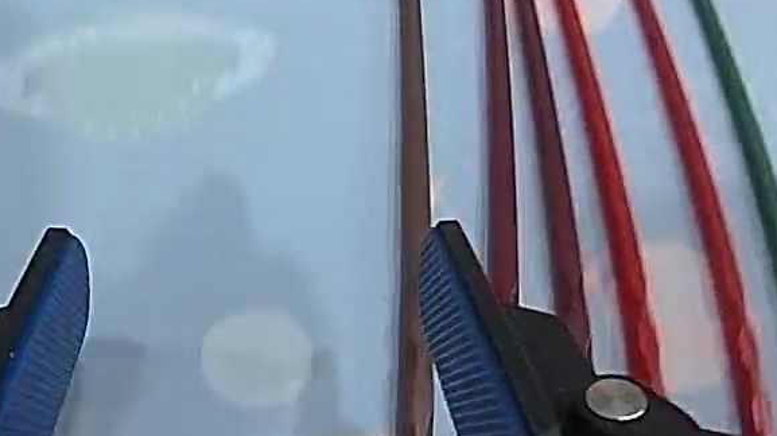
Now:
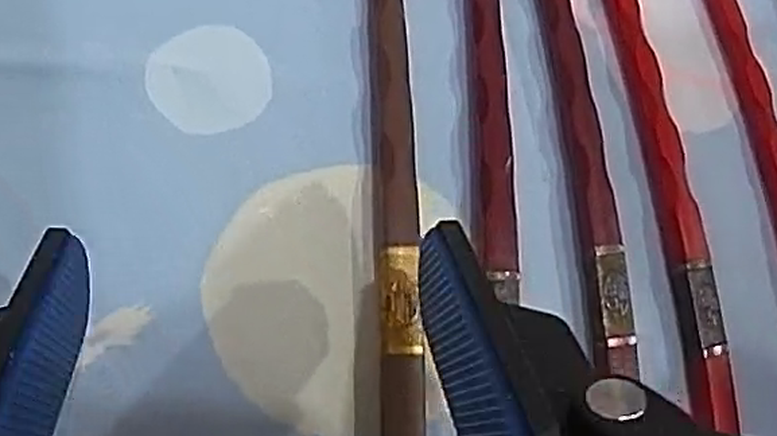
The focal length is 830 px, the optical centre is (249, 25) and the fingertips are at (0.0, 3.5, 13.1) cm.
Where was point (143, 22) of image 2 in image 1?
[197, 303]
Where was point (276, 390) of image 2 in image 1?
out of view
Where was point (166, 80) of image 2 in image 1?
[217, 359]
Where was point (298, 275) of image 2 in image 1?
out of view
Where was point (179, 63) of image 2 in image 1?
[229, 345]
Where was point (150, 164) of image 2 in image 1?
[200, 430]
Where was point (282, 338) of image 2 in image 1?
out of view
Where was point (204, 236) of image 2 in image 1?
out of view
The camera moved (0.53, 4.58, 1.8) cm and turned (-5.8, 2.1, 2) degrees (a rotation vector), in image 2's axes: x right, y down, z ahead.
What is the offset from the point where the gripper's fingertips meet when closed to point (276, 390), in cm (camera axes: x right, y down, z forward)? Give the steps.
In image 1: out of view, so can't triangulate
Depth ≈ 13.2 cm
Right of the camera ≈ 0.5 cm
Down from the camera ≈ 6.3 cm
From the fingertips = (right, down, depth) - fingertips = (0.5, 6.3, 13.2) - (0.0, 3.5, 13.1) = (0.5, 2.8, 0.1) cm
Is that point where the fingertips would close? no
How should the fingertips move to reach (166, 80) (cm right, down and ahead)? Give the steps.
In image 1: (217, 359)
Lens distortion: too large to triangulate
Depth ≈ 16.2 cm
Right of the camera = (x - centre x) * depth / focal length = (166 - 249) * 16.2 / 830 = -1.6 cm
Down from the camera = (y - centre y) * depth / focal length = (80 - 25) * 16.2 / 830 = 1.1 cm
From the fingertips = (right, down, depth) - fingertips = (-1.6, 1.1, 16.2) - (0.0, 3.5, 13.1) = (-1.6, -2.4, 3.1) cm
Is that point where the fingertips would close? no
